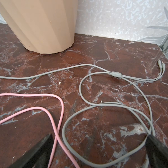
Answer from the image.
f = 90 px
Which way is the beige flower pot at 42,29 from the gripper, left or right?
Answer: left
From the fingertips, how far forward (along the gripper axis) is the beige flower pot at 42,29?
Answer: ~179 millimeters
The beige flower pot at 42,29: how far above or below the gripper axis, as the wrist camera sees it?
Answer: up: 96 millimeters
